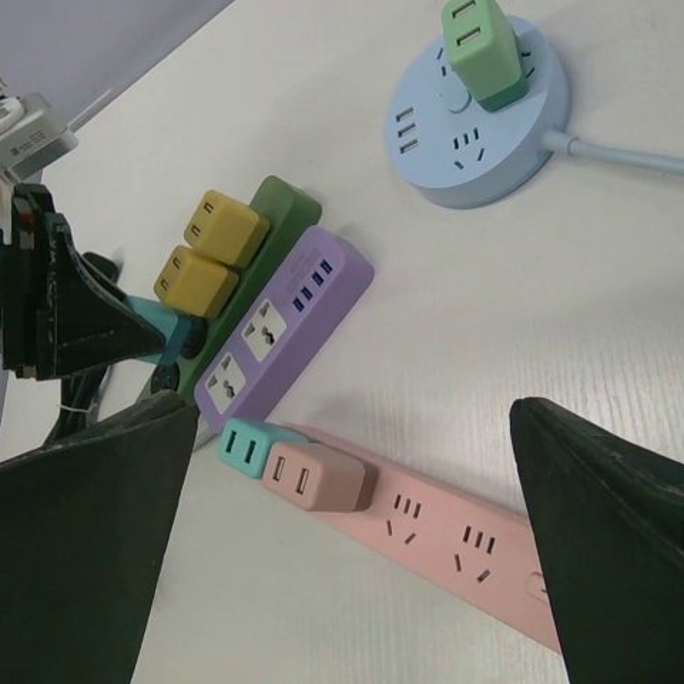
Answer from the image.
* **fingertips → the pink power strip:** 145 millimetres.
* **gripper approach offset of the green plug:** 193 millimetres.
* **required lateral move for the green plug:** Right.
